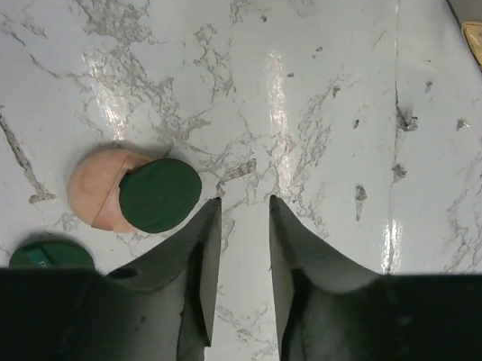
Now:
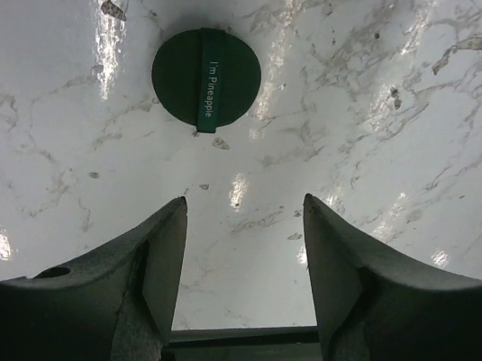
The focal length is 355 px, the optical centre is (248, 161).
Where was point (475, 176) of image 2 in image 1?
hidden
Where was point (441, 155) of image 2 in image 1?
hidden
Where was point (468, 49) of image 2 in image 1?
[234, 178]
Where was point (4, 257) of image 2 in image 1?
out of view
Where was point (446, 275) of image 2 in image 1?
on the gripper
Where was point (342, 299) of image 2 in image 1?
on the gripper
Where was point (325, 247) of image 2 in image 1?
on the gripper
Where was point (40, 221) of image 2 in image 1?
out of view
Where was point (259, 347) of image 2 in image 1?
out of view
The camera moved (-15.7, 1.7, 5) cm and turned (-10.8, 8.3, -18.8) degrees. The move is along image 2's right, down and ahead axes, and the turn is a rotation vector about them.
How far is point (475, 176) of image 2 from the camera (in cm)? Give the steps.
Match in image 1: hidden, so can't triangulate
Depth ≈ 25.1 cm
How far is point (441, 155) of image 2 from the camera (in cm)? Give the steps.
Match in image 1: hidden, so can't triangulate
Depth ≈ 23.3 cm
